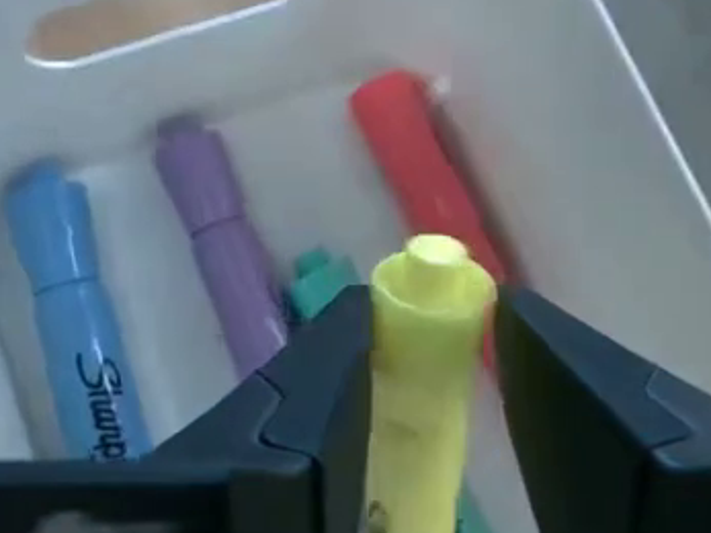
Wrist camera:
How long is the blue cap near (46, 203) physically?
approximately 2.8 cm

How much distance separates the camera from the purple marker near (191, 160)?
approximately 16.3 cm

